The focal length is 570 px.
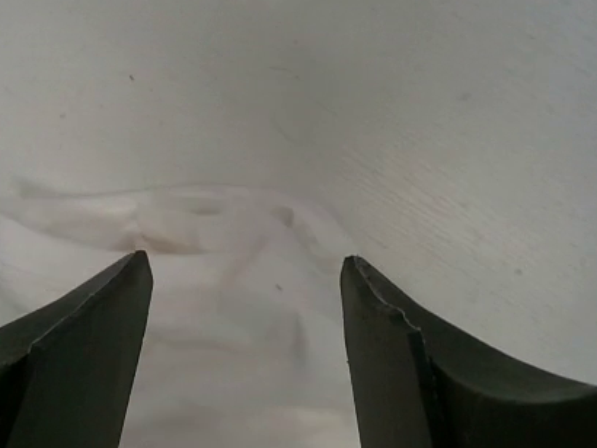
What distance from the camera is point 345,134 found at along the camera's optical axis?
0.287 m

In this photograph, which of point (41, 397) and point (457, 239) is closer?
point (41, 397)

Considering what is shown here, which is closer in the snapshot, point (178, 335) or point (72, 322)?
point (72, 322)

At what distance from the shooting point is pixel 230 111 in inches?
11.47

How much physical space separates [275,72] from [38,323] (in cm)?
21.9

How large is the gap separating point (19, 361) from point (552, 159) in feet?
0.864

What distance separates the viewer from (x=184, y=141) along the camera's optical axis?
0.963 ft

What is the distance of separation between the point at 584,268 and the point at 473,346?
218 mm

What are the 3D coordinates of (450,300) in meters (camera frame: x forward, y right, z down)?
(0.284, 0.074, 0.037)

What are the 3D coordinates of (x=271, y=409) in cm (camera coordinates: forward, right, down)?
(29.2, -1.4, 9.4)

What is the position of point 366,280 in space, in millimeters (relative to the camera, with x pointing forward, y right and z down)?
(123, 14, 12)

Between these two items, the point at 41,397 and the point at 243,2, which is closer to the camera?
the point at 41,397

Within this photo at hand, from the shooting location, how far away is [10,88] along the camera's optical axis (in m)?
0.301

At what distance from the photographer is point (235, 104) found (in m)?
0.291

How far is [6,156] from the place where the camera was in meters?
0.302

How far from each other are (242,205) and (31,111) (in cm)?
12.8

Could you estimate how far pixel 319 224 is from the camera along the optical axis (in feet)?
0.947

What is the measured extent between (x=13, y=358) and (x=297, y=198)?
218 mm

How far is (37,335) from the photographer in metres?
0.088

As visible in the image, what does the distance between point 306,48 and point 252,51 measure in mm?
28

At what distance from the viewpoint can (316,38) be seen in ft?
0.942
